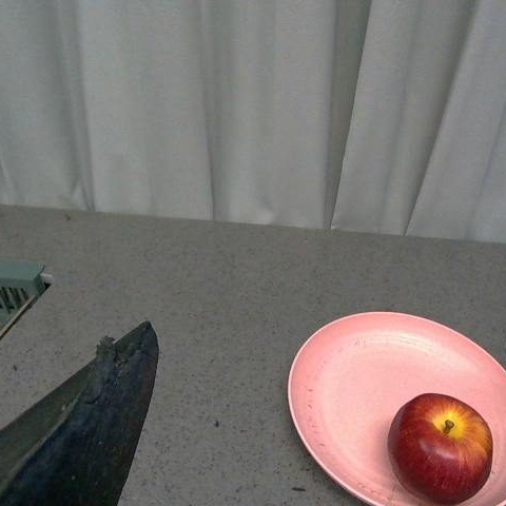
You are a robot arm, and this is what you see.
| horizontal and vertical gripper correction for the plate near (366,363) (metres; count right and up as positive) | (0.074, -0.259) |
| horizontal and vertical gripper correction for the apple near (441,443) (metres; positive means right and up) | (0.100, -0.200) |
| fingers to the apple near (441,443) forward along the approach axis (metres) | 0.117 |
